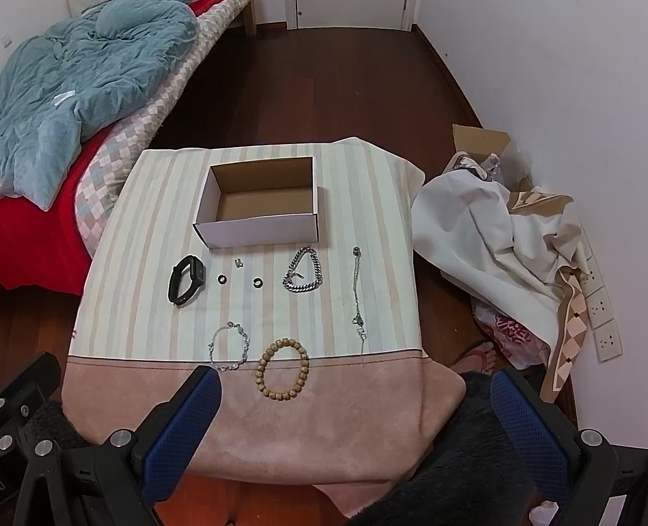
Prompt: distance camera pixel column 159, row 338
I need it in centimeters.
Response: 42.8cm

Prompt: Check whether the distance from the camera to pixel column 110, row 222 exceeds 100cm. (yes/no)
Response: no

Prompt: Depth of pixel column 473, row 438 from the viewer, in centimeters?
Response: 31.1cm

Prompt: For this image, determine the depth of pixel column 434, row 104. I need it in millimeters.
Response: 1426mm

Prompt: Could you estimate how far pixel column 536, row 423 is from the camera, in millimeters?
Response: 68mm

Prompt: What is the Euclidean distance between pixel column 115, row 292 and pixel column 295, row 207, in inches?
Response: 13.7in

